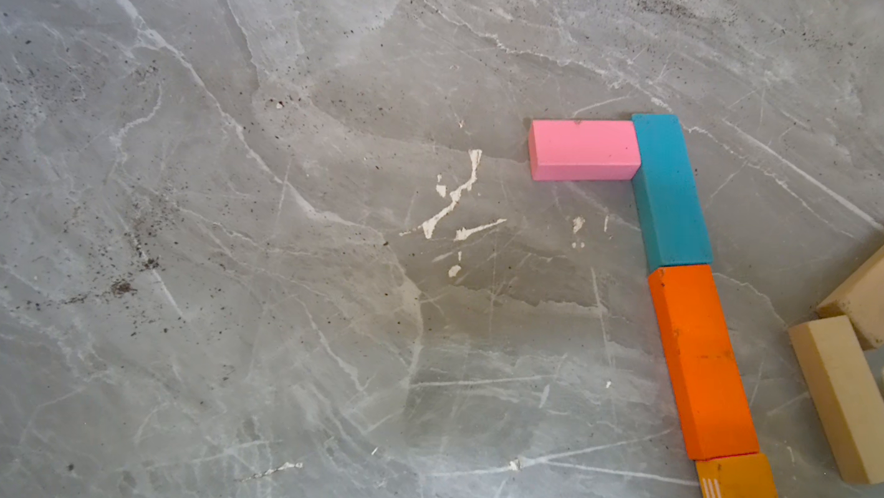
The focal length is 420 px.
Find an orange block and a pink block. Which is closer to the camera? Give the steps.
Orange block: pixel (702, 367), depth ≈ 20.5 cm
Pink block: pixel (577, 149), depth ≈ 23.4 cm
Comparison: 20.5 < 23.4
Answer: orange block
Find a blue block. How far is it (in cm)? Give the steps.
Location: (669, 214)
Edges: (651, 114), (681, 265)
Size in pixels = sqrt((681 - 651)^2 + (265 - 114)^2) = 154 px
Real size ≈ 8.9 cm
Depth = focal length * real size / size in pixels = 420 * 8.9 / 154 = 24.3 cm
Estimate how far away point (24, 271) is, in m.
0.20
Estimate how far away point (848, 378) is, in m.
0.21
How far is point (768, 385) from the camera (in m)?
0.22
